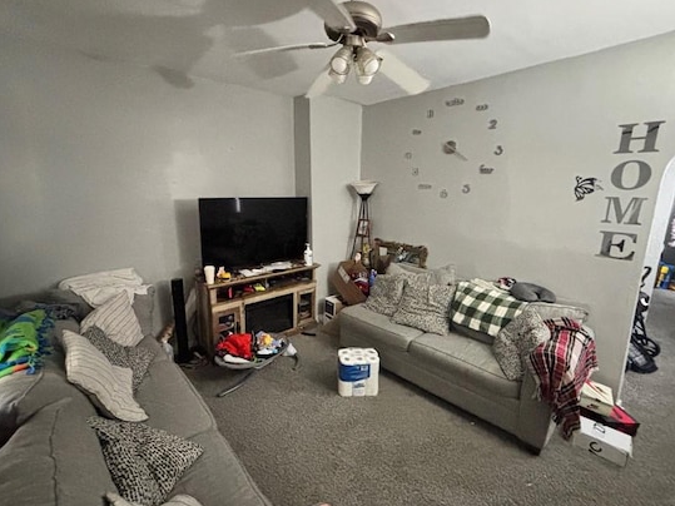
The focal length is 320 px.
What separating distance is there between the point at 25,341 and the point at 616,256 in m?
3.40

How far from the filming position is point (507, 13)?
170cm

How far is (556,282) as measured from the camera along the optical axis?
2.48m

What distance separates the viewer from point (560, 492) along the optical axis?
163 centimetres

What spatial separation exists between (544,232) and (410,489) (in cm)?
203

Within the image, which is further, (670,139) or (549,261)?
(549,261)

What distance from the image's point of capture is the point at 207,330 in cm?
284

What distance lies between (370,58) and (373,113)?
2.26 metres

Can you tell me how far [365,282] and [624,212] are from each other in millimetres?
2153

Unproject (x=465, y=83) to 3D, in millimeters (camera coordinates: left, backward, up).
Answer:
(-1102, -2819, 1468)

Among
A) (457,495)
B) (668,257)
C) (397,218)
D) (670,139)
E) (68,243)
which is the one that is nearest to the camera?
(457,495)

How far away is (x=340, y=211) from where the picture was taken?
12.1 ft

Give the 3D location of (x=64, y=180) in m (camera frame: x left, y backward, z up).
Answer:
(1.97, -2.32, 0.52)

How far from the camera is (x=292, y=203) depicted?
3222 mm

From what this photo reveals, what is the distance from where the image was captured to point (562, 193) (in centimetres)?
240

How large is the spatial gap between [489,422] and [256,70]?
121 inches

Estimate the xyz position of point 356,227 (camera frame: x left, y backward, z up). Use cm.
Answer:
(-22, -387, 31)

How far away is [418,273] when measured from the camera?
3.00 metres

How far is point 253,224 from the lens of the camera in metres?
2.98

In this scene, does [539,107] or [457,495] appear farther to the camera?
[539,107]

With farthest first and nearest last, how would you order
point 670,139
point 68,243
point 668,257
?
1. point 668,257
2. point 68,243
3. point 670,139

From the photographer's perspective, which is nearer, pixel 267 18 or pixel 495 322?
pixel 267 18

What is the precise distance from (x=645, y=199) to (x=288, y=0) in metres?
2.42
